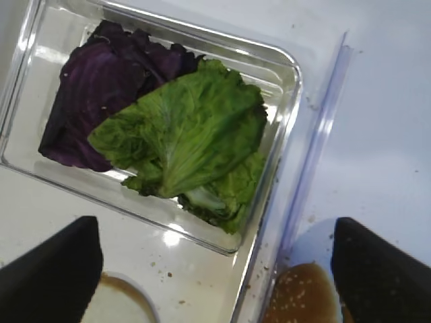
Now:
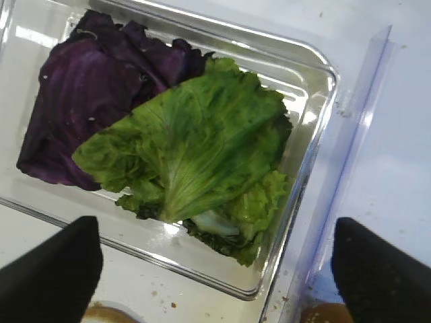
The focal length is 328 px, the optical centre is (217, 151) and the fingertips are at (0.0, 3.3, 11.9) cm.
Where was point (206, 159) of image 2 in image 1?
[197, 142]
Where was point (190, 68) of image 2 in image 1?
[185, 67]
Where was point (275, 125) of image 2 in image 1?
[254, 113]
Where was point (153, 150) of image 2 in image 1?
[153, 133]
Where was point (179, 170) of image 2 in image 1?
[175, 151]
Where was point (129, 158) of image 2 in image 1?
[134, 140]
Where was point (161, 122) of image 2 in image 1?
[161, 109]
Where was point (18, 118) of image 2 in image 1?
[40, 111]
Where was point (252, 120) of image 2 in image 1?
[235, 108]
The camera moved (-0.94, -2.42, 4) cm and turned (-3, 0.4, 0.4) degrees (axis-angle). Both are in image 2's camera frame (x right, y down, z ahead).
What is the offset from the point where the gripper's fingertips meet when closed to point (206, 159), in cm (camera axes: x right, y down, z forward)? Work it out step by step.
Same point in image 1: (197, 142)
Lens distortion: small
Corrected for the turn = (197, 142) rotated by (3, -0.4, -0.4) degrees = (195, 125)
Shift in y = 125 - 159 = -34 px
Pixels from centre = 125 - 151 = -26 px
Depth = (focal length · move down - pixels from centre · move ahead) / shift = (328 · (-2.42) - (-26) · 4) / (-34) = (-793.76 - (-104)) / (-34) = -689.76 / (-34) = 20.3 cm
Right of the camera = (x - centre x) · depth / focal length = (206 - 217) · 20.3 / 328 = -0.7 cm
Down from the camera = (y - centre y) · depth / focal length = (159 - 151) · 20.3 / 328 = 0.5 cm
From the fingertips = (right, down, depth) - fingertips = (-0.7, 0.5, 20.3) - (0.0, 3.3, 11.9) = (-0.7, -2.8, 8.4) cm
Between the fingers? no
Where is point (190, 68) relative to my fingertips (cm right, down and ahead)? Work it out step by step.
Same point in image 1: (185, 67)
Lens distortion: small
Corrected for the turn = (185, 67) rotated by (3, -0.4, -0.4) degrees = (182, 49)
Shift in y = 49 - 68 = -19 px
Pixels from centre = 49 - 151 = -102 px
Depth = (focal length · move down - pixels from centre · move ahead) / shift = (328 · (-2.42) - (-102) · 4) / (-19) = (-793.76 - (-408)) / (-19) = -385.76 / (-19) = 20.3 cm
Right of the camera = (x - centre x) · depth / focal length = (190 - 217) · 20.3 / 328 = -1.7 cm
Down from the camera = (y - centre y) · depth / focal length = (68 - 151) · 20.3 / 328 = -5.1 cm
From the fingertips = (right, down, depth) - fingertips = (-1.7, -5.1, 20.3) - (0.0, 3.3, 11.9) = (-1.7, -8.4, 8.4) cm
Between the fingers? no
